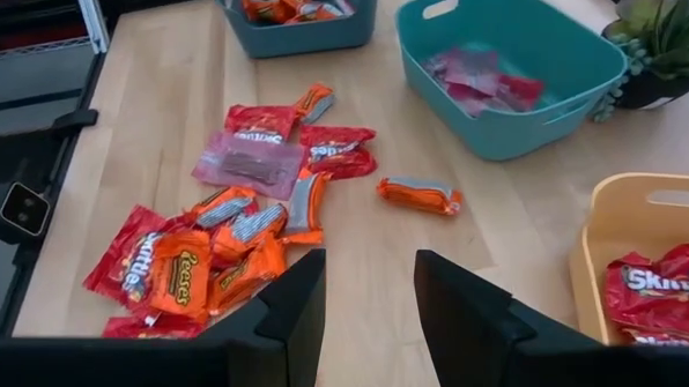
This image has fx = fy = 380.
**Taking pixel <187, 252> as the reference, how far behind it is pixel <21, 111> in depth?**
1612 mm

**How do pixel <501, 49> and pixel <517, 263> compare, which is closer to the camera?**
pixel <517, 263>

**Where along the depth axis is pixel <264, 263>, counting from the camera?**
300 mm

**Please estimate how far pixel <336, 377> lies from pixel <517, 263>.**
174 mm

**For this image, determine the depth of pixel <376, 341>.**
286 mm

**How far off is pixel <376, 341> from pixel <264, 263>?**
107 mm

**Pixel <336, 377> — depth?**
274 mm

